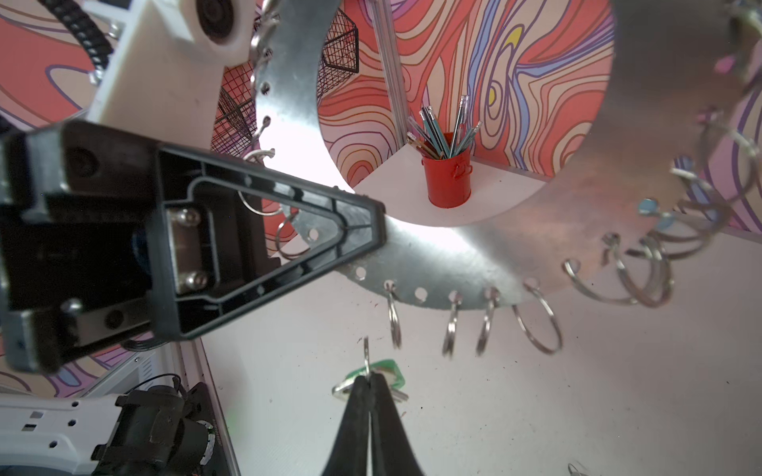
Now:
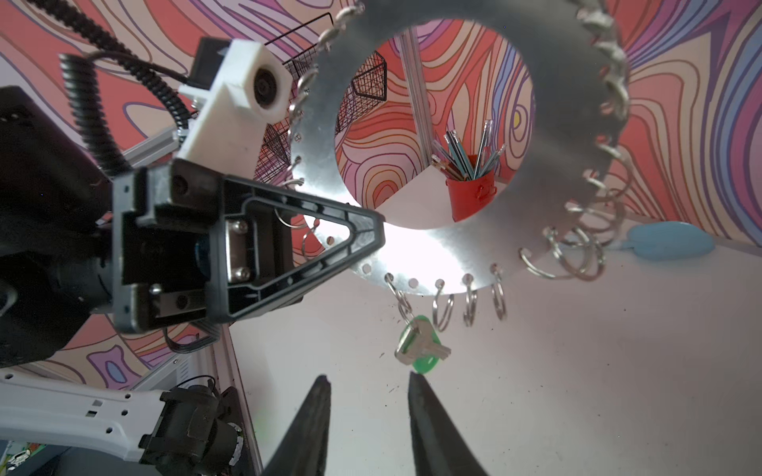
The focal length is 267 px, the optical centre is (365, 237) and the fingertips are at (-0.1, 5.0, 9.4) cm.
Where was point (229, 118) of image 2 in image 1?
[165, 56]
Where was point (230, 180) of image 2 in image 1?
[169, 152]
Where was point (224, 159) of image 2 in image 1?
[162, 117]
